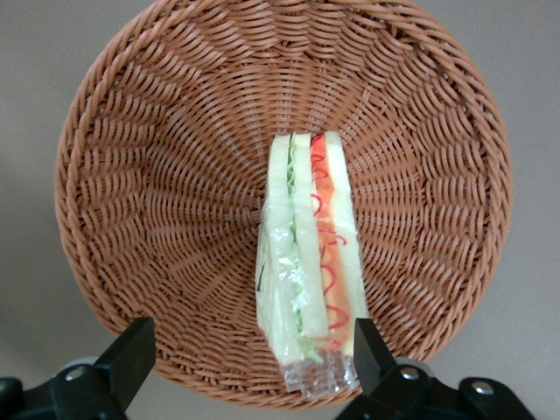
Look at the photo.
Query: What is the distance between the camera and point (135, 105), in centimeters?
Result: 22.6 cm
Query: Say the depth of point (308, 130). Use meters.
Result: 0.247 m
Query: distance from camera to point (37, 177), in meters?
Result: 0.270 m
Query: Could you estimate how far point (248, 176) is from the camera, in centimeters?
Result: 25.5 cm
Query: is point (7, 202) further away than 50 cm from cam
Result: no
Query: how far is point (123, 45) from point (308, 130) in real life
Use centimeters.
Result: 12.8 cm
